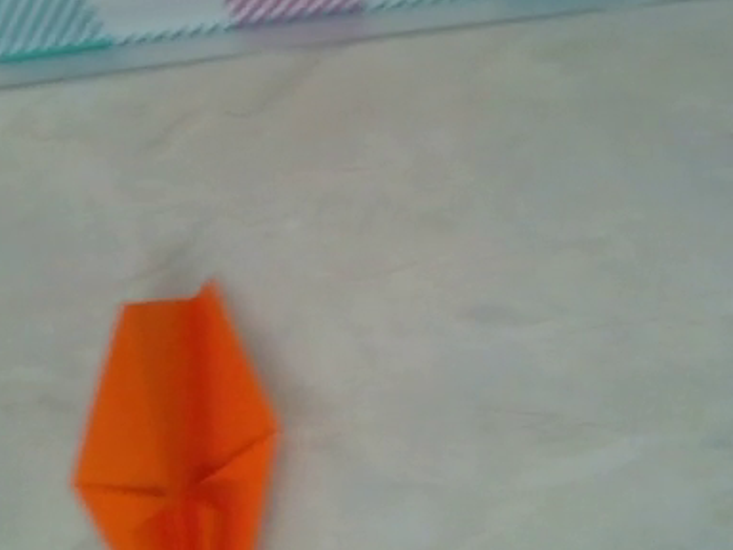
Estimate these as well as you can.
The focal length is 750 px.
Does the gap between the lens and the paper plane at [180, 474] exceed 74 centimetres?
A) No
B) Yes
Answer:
A
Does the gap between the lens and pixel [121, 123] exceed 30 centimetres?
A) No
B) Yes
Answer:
B
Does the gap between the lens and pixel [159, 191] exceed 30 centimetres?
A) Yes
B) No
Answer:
A
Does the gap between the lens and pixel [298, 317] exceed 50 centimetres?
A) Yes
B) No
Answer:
B
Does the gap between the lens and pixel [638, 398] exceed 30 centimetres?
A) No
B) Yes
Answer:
B
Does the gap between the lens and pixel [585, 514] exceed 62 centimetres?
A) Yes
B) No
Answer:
B
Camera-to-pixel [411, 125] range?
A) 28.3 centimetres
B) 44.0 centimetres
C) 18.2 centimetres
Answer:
B
